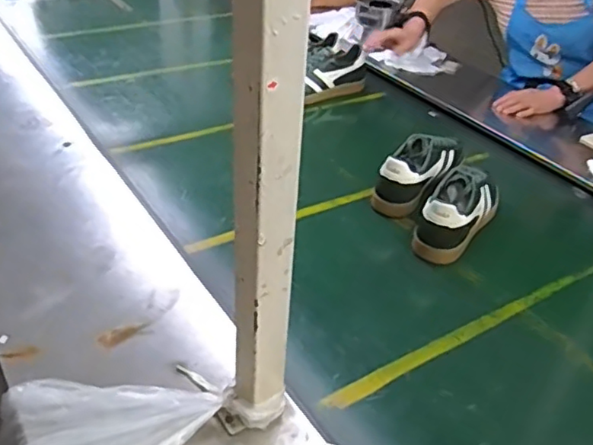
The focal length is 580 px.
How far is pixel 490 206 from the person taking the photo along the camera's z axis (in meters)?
1.092

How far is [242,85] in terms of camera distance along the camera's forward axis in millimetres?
431

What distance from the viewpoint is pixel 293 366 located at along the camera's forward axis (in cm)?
77.6

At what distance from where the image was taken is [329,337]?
0.824 meters

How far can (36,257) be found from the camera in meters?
0.882

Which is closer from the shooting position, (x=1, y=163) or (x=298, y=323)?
(x=298, y=323)

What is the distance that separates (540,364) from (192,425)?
0.499 meters

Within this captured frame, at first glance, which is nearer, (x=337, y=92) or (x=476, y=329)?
(x=476, y=329)

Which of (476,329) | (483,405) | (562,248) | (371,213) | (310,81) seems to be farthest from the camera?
(310,81)

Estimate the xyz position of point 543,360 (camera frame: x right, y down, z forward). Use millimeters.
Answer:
(356, 198, 834)

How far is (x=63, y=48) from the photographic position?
171.8 cm

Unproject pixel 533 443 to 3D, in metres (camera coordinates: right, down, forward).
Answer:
(0.294, 0.273, 0.717)

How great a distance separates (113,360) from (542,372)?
22.99 inches

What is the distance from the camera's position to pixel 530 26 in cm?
153.8

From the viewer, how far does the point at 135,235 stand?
0.951 metres

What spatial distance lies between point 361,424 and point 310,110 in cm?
95.4

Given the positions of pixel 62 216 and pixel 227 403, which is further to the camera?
pixel 62 216

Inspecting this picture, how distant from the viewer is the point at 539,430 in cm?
73.1

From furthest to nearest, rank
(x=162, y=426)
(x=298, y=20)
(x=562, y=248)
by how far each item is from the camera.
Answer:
1. (x=562, y=248)
2. (x=162, y=426)
3. (x=298, y=20)

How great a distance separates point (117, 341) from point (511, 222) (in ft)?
3.253

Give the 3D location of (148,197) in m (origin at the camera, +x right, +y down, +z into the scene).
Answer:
(-0.272, -0.045, 1.079)

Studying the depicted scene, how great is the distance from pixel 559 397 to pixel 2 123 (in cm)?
116.1

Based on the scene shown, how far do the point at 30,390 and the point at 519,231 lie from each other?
1.106 metres
